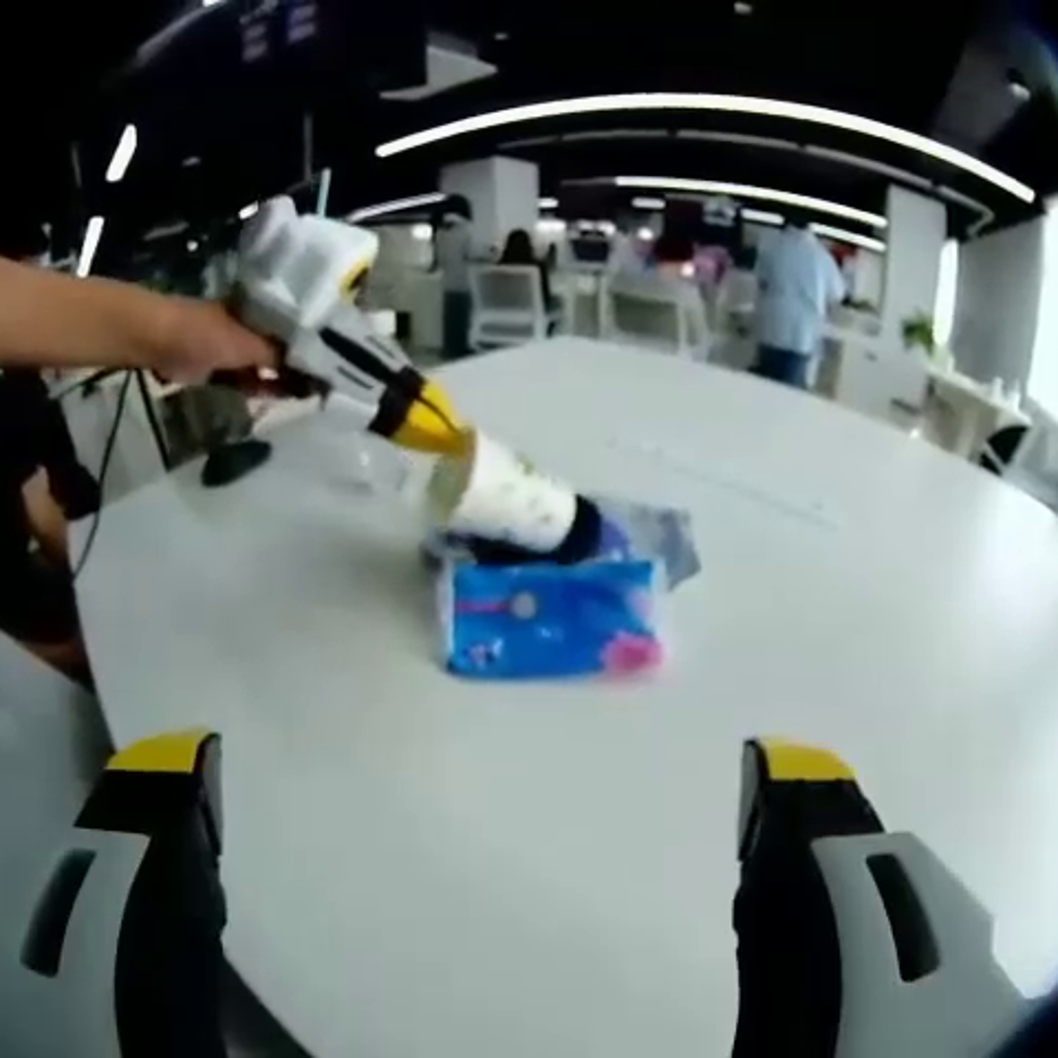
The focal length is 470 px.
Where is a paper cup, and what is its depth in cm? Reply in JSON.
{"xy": [488, 494], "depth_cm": 27.9}
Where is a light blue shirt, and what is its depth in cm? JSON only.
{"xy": [796, 274], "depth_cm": 172.3}
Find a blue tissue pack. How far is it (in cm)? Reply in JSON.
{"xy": [536, 618], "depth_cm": 29.1}
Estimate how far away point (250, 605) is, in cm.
33.3
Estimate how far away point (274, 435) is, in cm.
63.1
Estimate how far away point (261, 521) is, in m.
0.435
